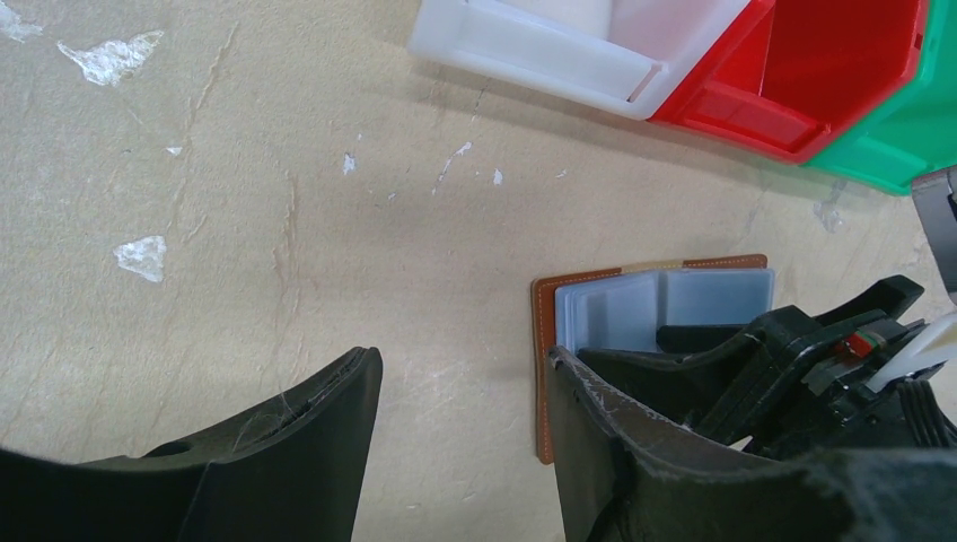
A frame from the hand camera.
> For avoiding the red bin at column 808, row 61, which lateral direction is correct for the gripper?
Left
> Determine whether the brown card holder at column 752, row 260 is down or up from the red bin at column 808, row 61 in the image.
Down
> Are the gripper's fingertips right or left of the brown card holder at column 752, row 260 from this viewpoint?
Left
